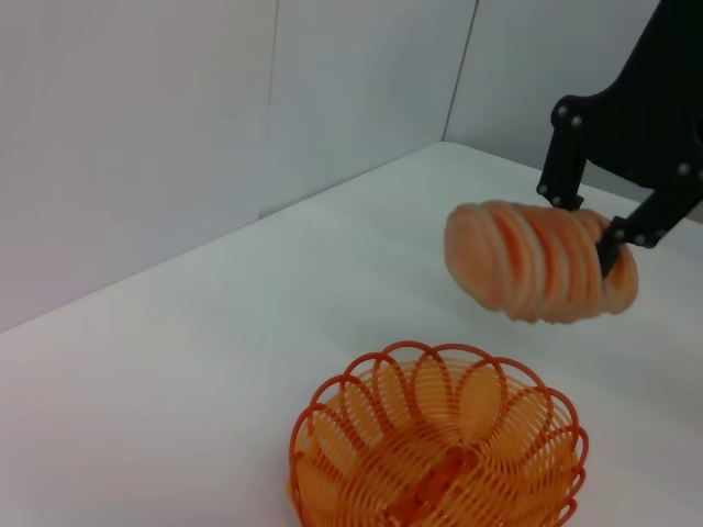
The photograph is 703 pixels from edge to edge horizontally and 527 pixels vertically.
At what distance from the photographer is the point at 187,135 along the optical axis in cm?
49.0

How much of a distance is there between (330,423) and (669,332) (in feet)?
1.125

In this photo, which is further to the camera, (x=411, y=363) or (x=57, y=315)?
(x=57, y=315)

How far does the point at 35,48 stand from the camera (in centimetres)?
36.8

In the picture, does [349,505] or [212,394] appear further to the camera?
[212,394]

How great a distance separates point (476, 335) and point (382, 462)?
6.88 inches

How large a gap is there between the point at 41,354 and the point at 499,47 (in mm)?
638

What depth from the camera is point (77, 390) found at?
38.9 cm

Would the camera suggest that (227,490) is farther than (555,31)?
No

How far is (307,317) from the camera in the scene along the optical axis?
1.599 feet

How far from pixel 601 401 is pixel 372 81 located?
1.266 feet

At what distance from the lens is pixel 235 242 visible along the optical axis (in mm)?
570

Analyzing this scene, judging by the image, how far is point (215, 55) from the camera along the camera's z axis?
1.581 ft

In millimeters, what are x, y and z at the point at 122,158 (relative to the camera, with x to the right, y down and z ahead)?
(-148, -72, 449)

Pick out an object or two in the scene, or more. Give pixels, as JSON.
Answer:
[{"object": "orange wire basket", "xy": [439, 450]}, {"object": "long bread", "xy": [538, 262]}]

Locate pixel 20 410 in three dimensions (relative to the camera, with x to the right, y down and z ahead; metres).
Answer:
(-0.177, 0.078, 0.369)

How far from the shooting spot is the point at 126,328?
1.462 feet

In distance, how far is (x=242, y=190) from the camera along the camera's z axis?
57.2 cm
